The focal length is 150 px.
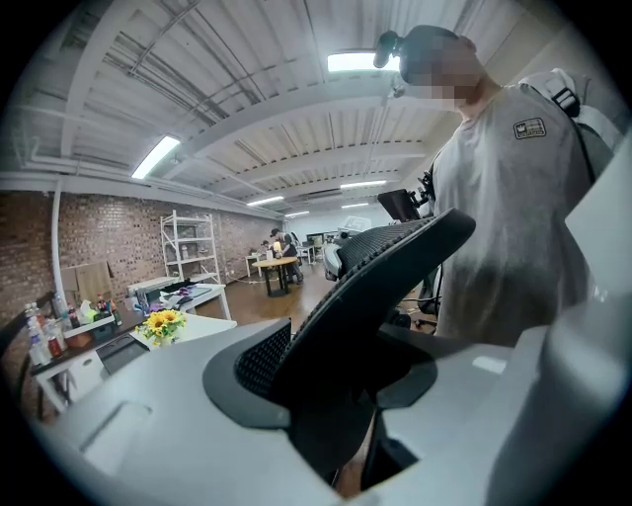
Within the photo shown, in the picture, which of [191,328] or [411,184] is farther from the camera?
[411,184]

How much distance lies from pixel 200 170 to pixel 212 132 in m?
1.552

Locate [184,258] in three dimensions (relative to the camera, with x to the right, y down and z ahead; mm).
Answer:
(-2713, 171, 2443)

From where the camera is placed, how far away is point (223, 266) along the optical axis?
13.556ft

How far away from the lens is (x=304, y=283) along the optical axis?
12.527ft

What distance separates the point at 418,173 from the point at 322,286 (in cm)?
379.8

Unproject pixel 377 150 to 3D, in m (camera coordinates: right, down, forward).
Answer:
(1.277, -2.113, 2.702)

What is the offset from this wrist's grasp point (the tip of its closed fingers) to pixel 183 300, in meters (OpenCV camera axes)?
(-1.143, 0.378, 0.864)

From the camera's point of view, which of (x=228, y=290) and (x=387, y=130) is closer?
(x=387, y=130)

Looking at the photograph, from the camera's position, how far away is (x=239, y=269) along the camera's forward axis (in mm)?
4796

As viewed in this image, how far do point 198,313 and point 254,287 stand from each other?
5.418 feet

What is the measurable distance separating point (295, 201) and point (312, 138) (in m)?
2.808

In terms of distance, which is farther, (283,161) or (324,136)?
(283,161)

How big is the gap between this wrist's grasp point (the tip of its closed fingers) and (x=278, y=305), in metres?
2.796

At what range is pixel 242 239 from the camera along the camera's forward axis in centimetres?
506.8

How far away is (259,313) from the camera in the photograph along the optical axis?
2.347 m

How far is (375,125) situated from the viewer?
2.056m

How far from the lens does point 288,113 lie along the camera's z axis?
1394 mm

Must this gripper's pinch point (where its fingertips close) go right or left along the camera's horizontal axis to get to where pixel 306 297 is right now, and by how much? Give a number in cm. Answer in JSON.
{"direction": "left", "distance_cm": 22.4}

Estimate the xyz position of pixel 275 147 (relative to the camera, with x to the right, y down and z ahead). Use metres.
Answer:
(-0.828, -1.998, 2.521)

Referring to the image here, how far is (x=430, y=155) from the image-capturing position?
2397 mm

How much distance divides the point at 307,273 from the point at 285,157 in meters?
3.416

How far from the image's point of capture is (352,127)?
7.054ft

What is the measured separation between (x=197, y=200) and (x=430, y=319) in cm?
521.5

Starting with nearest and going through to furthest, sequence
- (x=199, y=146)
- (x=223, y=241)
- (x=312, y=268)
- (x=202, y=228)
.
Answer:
(x=199, y=146) → (x=202, y=228) → (x=223, y=241) → (x=312, y=268)

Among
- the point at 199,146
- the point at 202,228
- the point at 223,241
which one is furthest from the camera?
the point at 223,241

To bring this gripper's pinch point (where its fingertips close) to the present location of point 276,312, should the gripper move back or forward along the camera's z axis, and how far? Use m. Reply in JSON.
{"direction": "forward", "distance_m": 2.243}
